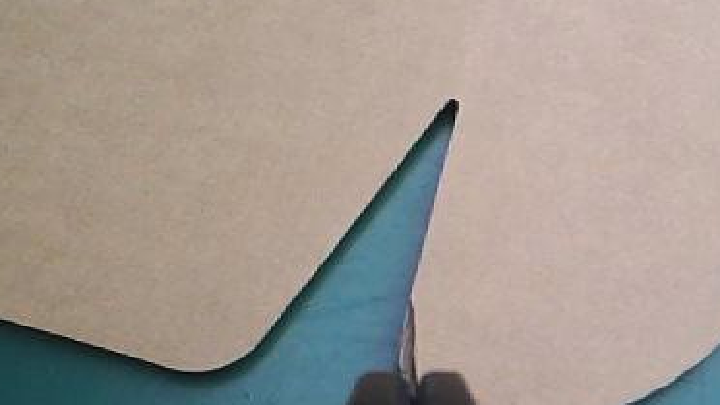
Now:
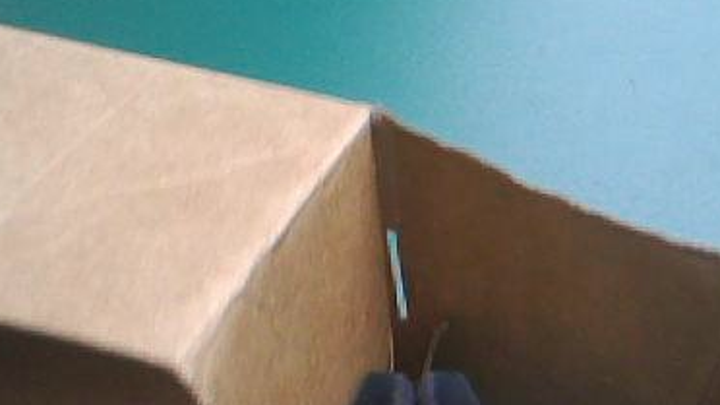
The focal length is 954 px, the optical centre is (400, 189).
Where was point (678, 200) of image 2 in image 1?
out of view
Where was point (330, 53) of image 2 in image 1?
out of view
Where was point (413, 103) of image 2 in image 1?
out of view
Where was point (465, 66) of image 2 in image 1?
out of view
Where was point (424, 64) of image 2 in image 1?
out of view
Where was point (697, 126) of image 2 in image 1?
out of view
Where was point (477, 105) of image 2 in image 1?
out of view
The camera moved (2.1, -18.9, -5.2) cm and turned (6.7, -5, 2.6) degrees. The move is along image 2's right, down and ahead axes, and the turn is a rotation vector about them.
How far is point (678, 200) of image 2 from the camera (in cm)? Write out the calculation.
In image 1: out of view, so can't triangulate
Depth ≈ 45.1 cm
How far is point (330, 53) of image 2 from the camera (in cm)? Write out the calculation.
In image 1: out of view, so can't triangulate
Depth ≈ 51.4 cm
